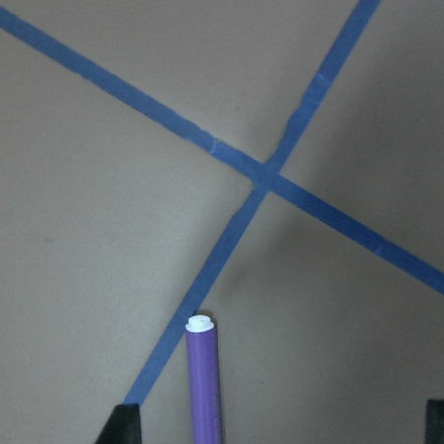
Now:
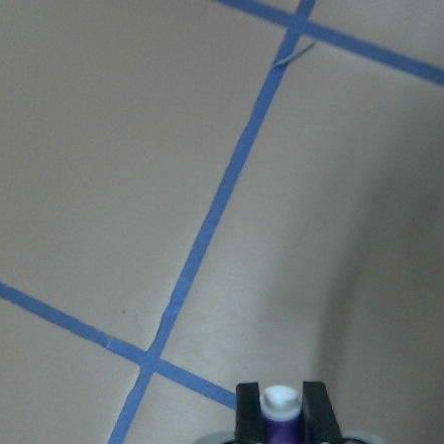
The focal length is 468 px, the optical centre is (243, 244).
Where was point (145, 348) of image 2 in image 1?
[262, 160]
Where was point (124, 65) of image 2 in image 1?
out of view
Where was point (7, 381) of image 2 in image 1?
[71, 183]
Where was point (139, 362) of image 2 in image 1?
[252, 177]
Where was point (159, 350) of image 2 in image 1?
[280, 165]
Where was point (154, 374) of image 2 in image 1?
[270, 194]
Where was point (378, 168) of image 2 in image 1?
out of view
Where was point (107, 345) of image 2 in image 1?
[211, 150]
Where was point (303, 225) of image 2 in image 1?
out of view
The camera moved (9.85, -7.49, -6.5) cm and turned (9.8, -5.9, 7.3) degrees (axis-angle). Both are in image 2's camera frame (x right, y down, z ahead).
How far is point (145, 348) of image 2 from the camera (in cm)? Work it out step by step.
In image 1: (262, 160)
Lens distortion: small
With the camera's turn undone = (262, 160) rotated by (-9.8, 5.9, -7.3) degrees = (304, 236)
Parallax in x = 304 - 145 = 159 px
Pixels from centre = 304 - 243 = 61 px
Depth = (focal length * move right - pixels from centre * move ahead) / parallax = (468 * 9.85 - 61 * (-6.5)) / 159 = (4609.8 - (-396.5)) / 159 = 5006.3 / 159 = 31.5 cm
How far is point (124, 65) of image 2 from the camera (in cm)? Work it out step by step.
In image 1: out of view, so can't triangulate
Estimated depth ≈ 32.4 cm
